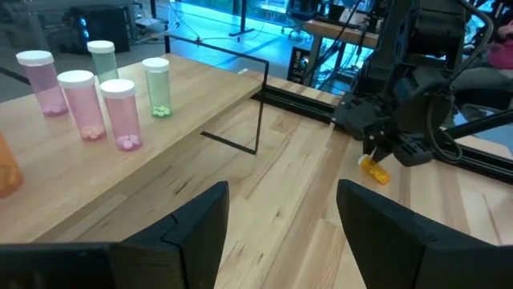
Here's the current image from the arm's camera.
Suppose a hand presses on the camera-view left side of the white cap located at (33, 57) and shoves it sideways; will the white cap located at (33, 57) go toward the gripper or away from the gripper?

toward the gripper

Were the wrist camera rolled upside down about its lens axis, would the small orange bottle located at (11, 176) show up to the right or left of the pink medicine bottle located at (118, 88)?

right

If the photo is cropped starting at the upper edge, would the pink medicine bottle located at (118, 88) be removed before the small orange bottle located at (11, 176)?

yes

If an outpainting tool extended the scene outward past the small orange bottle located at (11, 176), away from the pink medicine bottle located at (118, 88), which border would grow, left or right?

left

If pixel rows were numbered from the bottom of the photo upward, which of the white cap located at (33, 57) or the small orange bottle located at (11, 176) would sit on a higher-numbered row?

the white cap

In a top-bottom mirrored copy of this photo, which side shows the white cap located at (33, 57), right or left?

left

